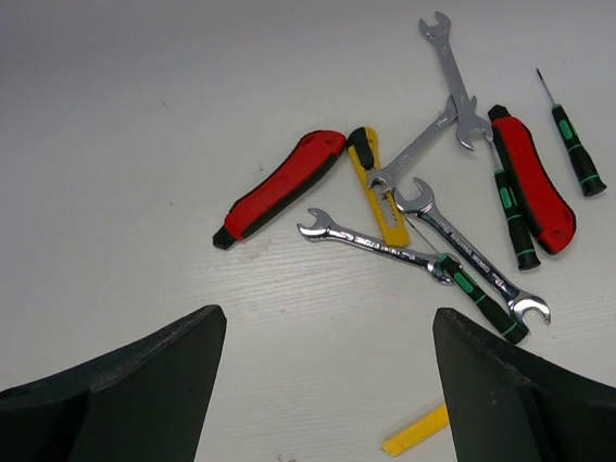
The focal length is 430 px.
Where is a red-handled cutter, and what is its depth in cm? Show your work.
Location: (532, 197)
Edge pixels: (511, 188), (545, 170)
Span in pixels = sqrt((545 - 511)^2 + (188 - 170)^2) = 38 px
Real span ≈ 3.4 cm
Depth = focal length * real span / span in pixels = 430 * 3.4 / 38 = 38.5 cm
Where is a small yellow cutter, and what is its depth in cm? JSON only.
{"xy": [417, 433], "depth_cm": 34.9}
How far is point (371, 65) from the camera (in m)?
0.445
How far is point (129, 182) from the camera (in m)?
0.428
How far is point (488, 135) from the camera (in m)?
0.404
